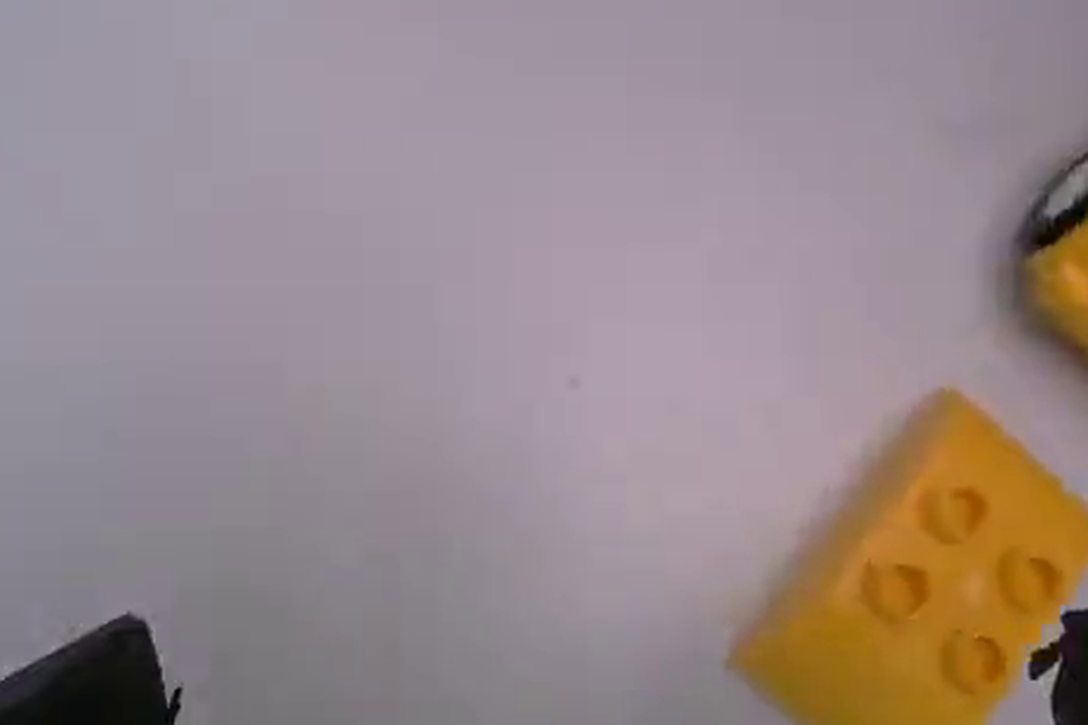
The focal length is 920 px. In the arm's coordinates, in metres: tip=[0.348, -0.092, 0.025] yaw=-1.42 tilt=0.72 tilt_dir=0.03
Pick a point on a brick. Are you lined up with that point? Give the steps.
Brick: pixel (924, 589)
Spot straight below the gripper: (576, 631)
Offset right in the image ~ 0.054 m
Offset up in the image ~ 0.007 m
Image right, in the arm's axes = (cos(yaw), sin(yaw)) = (cos(-1.42), sin(-1.42)) = (0.150, -0.989)
Image up, in the arm's axes = (-sin(yaw), cos(yaw)) = (0.989, 0.150)
Move = offset right * image right + offset up * image up = 0.054 * (0.150, -0.989) + 0.007 * (0.989, 0.150) = (0.015, -0.052) m
Goal = tip + move = (0.348, -0.092) + (0.015, -0.052) = (0.363, -0.144) m
Distance to move = sqrt(0.015**2 + (-0.052)**2) = 0.054 m
Lined up (within 0.02 m)? 0.054 >= 0.02, so no
